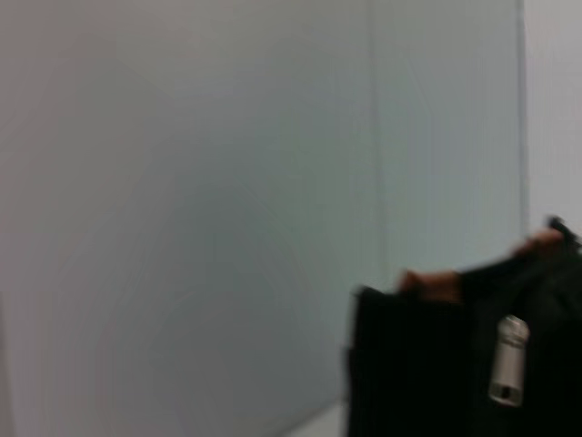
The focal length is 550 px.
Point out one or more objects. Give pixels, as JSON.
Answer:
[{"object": "bag", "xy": [455, 364]}, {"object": "silver zipper", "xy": [509, 371]}]

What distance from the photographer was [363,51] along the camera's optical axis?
0.568m

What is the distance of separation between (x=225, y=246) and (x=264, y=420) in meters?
0.186

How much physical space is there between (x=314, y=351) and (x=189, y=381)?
0.147 metres

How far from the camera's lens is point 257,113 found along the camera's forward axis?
1.616ft

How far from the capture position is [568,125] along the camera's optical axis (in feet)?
2.629

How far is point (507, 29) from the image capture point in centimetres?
76.8

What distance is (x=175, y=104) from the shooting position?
1.449ft

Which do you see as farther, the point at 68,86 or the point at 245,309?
the point at 245,309

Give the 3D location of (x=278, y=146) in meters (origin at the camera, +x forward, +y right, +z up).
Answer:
(0.512, -0.006, 0.069)

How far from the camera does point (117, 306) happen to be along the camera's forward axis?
433mm

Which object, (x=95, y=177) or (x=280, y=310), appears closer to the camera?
(x=95, y=177)

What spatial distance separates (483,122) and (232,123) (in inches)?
16.22

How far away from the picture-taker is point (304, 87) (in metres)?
0.522

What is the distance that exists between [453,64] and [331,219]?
0.274 meters

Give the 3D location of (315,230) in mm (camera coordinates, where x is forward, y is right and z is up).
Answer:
(553, 30, -10)

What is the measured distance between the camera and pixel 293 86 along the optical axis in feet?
1.683

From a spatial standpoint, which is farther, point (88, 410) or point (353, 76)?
point (353, 76)
